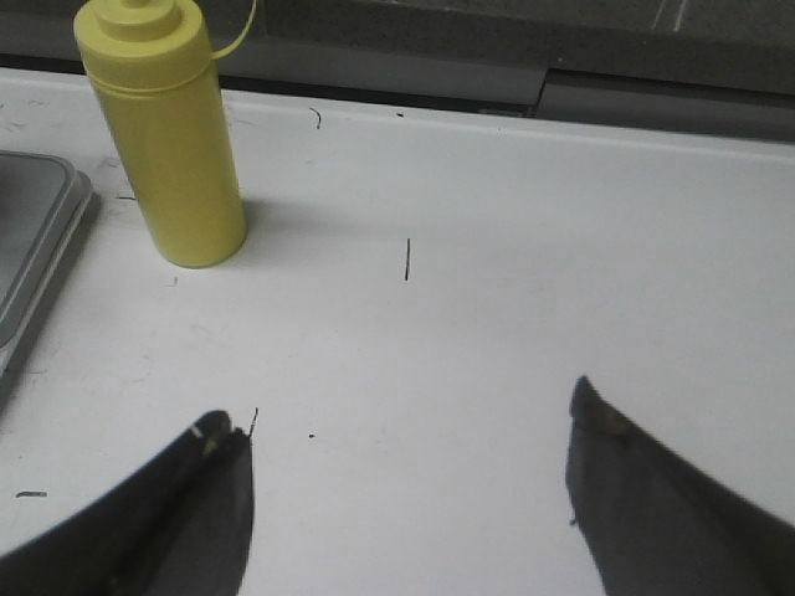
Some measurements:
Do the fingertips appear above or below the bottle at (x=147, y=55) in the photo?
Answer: In the photo, the fingertips are below the bottle at (x=147, y=55).
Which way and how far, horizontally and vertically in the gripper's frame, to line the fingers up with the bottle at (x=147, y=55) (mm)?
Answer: The alignment correction needed for the bottle at (x=147, y=55) in gripper coordinates is 118 millimetres to the left and 70 millimetres up.
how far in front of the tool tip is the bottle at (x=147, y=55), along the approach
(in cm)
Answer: Something like 20.3 centimetres.
